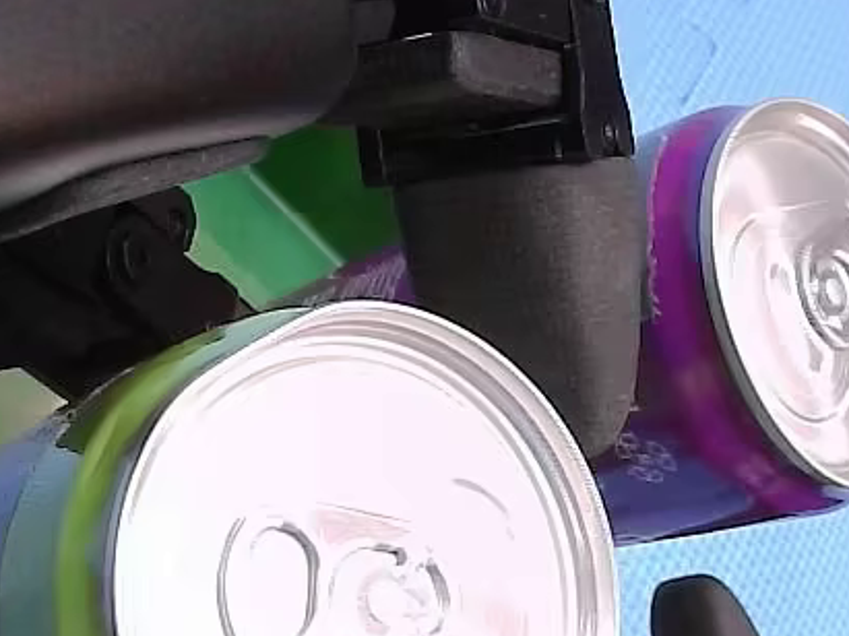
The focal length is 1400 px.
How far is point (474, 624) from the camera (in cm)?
13.6
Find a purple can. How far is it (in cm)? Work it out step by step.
Position in the image: (794, 339)
Edge pixels: (729, 107), (787, 514)
Span in pixels = sqrt((787 - 729)^2 + (514 - 107)^2) = 411 px
Real span: about 5.2 cm
Depth = focal length * real span / span in pixels = 1400 * 5.2 / 411 = 17.7 cm
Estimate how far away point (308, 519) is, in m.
0.124
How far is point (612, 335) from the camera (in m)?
0.151
